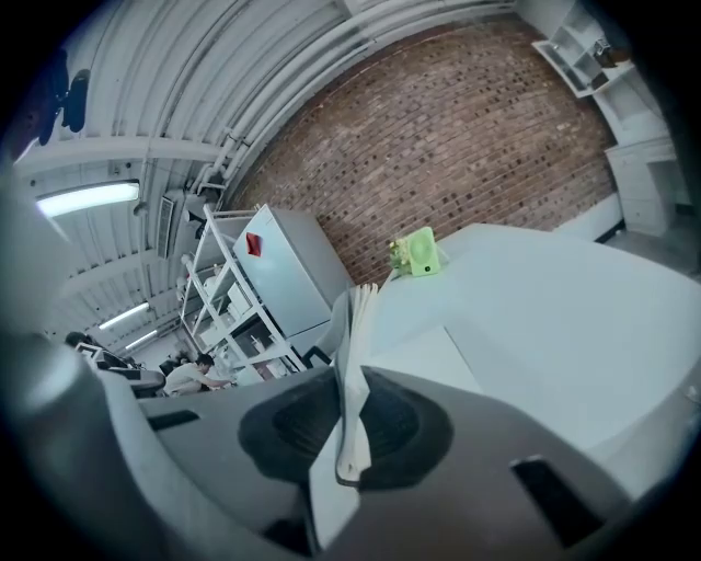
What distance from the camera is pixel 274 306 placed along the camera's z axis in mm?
1185

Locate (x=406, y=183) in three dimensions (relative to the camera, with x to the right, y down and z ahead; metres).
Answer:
(0.436, -0.783, 1.151)

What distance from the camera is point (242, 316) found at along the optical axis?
1322 millimetres

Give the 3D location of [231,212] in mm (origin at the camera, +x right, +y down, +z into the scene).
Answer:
(-1126, -672, 1295)

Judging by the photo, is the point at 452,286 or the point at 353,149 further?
the point at 353,149

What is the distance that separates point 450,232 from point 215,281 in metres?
2.286

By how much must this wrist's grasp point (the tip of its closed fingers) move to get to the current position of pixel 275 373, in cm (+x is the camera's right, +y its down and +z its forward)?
(-82.3, 93.1, 149.2)

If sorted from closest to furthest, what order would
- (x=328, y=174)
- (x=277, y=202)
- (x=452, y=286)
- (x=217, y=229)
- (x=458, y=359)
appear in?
1. (x=458, y=359)
2. (x=452, y=286)
3. (x=217, y=229)
4. (x=328, y=174)
5. (x=277, y=202)

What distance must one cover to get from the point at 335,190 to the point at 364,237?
1.635 ft

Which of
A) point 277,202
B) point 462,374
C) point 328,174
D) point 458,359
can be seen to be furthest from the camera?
point 277,202

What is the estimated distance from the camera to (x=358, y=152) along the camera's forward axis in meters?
1.184

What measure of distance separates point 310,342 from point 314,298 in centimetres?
37.9

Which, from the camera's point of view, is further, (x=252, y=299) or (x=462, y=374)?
(x=252, y=299)

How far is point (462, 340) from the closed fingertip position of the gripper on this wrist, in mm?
209

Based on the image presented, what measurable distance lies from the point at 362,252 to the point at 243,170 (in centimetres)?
179.7

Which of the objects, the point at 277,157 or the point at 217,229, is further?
the point at 277,157

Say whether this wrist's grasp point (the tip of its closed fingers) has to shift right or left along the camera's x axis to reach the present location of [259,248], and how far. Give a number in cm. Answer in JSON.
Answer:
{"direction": "left", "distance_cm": 63.2}

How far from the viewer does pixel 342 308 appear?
958mm

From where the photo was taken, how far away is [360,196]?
1.308 m

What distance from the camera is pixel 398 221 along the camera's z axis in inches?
50.09

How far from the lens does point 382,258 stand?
141.4cm

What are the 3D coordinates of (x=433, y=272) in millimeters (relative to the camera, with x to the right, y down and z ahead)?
(283, -38, 539)

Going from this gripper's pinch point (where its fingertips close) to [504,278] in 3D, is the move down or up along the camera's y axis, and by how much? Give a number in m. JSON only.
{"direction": "up", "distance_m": 0.062}

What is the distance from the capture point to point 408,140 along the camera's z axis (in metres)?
1.026

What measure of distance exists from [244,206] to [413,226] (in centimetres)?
199.6

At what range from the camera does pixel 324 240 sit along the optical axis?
1396mm

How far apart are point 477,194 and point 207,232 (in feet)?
7.420
